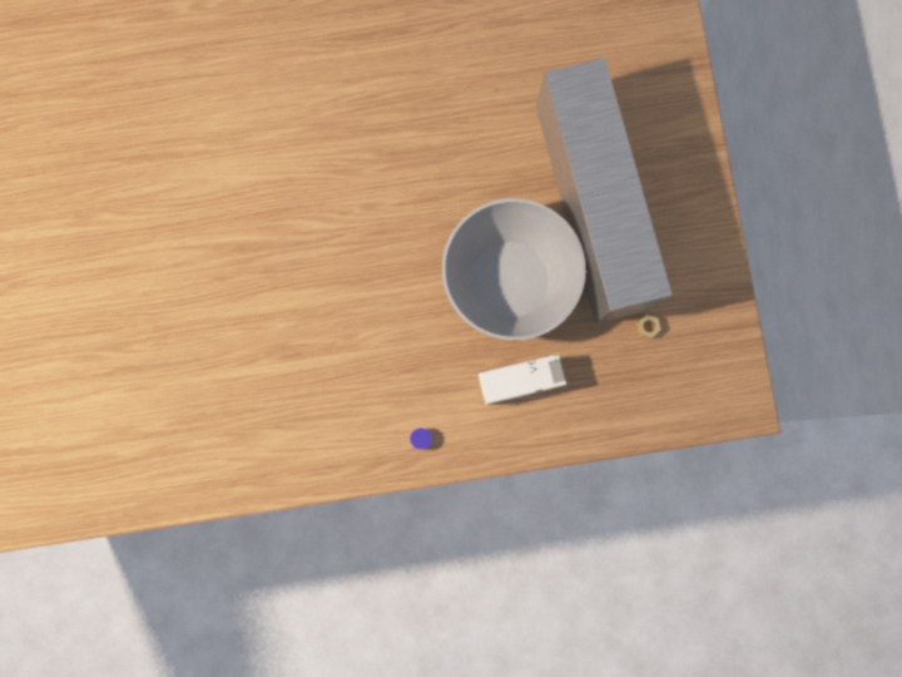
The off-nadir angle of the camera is 7°.
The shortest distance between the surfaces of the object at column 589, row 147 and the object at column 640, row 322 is 0.005 meters.
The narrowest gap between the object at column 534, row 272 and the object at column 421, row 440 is 0.107 meters.
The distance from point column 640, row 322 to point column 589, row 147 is 0.175 meters.
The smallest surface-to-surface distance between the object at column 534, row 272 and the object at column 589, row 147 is 0.004 meters.
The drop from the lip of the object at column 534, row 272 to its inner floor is 0.057 meters.
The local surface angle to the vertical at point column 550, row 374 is 90°.
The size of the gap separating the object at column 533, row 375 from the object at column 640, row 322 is 0.084 meters.
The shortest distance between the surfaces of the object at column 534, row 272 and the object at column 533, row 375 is 0.023 meters.
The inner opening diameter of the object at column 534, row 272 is 0.124 meters.
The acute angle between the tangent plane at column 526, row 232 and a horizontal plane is 60°.
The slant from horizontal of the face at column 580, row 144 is 0°.
